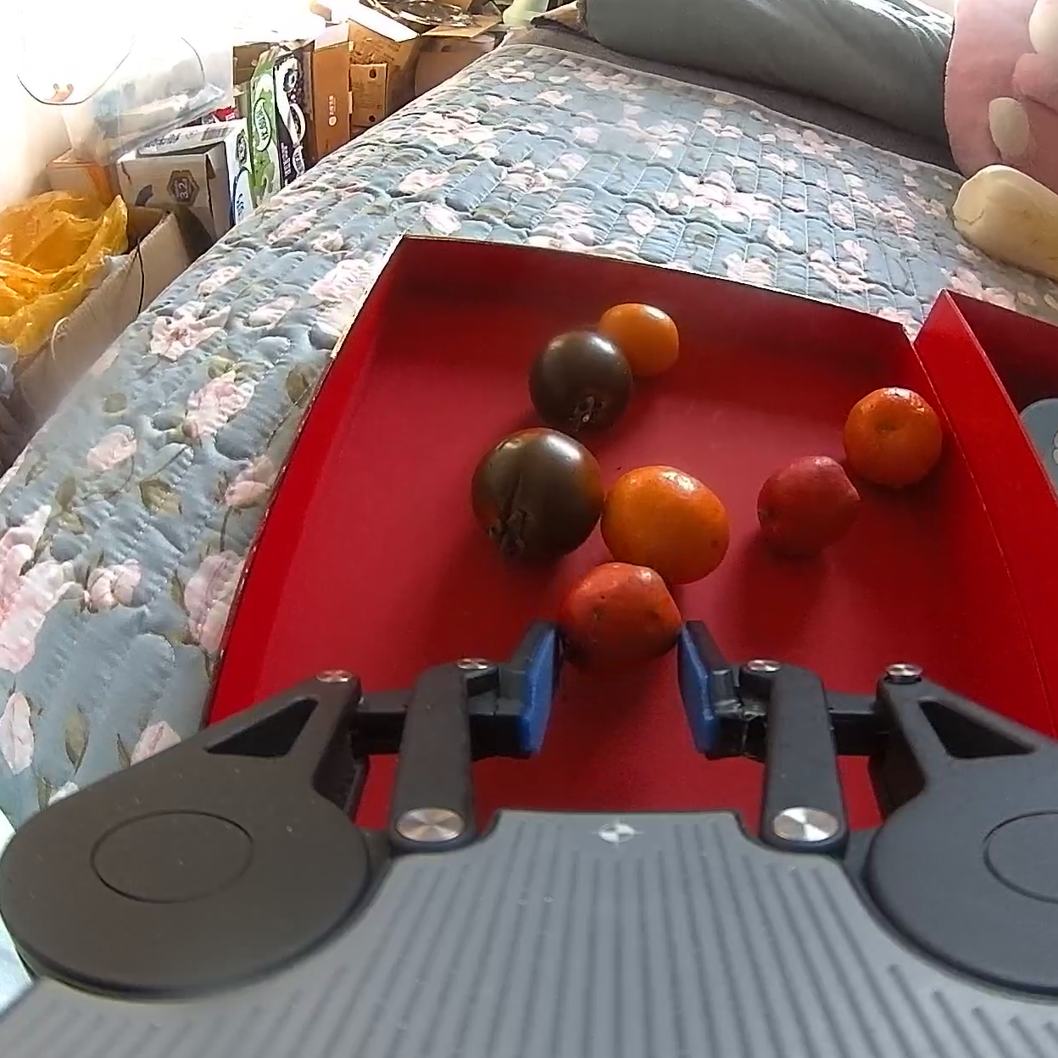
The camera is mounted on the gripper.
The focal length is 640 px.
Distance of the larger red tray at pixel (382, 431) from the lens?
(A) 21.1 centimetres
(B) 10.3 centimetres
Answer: A
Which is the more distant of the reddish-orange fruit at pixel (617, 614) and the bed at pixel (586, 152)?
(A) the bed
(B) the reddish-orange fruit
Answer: A
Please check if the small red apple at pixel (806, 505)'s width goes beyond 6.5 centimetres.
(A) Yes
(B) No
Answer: B
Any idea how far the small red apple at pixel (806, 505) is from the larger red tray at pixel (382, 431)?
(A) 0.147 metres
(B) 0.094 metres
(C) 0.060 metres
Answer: A
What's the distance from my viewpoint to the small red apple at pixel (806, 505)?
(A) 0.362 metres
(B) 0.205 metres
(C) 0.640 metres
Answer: B
